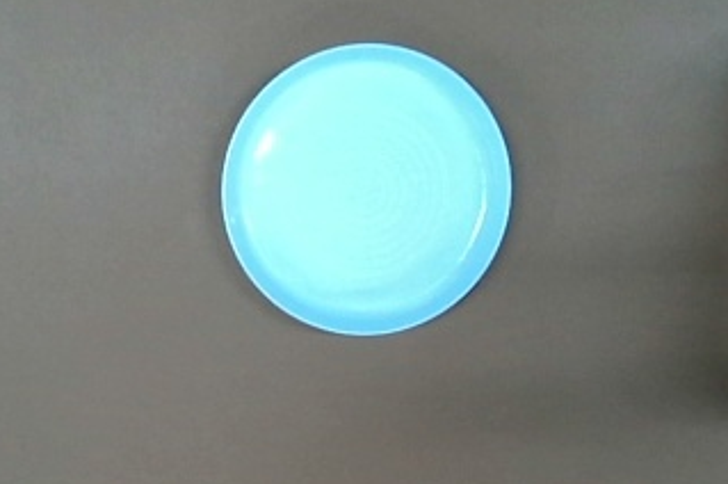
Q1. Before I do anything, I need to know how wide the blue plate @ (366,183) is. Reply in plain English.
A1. Close to 18.5 cm.

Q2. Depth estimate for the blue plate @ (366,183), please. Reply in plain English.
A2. I'd say 58.2 cm.

